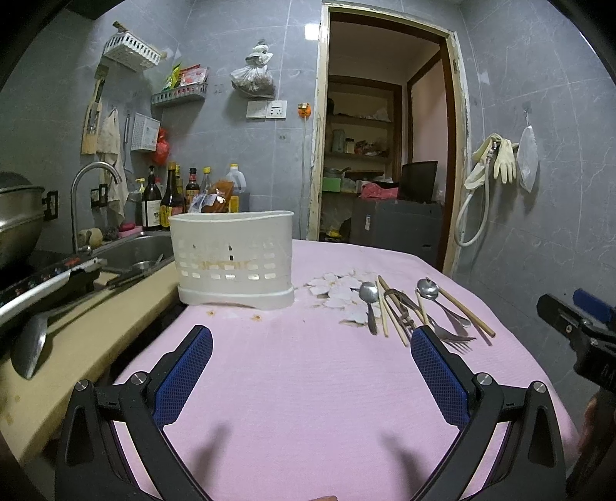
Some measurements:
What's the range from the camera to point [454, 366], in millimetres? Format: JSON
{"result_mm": 72}
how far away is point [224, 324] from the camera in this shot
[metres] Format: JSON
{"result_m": 0.274}
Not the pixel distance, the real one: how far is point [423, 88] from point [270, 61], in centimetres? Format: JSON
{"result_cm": 142.2}
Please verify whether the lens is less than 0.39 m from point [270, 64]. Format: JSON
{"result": false}
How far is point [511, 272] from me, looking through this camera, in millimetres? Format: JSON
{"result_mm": 718}
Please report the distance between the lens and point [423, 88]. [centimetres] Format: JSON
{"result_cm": 142.9}
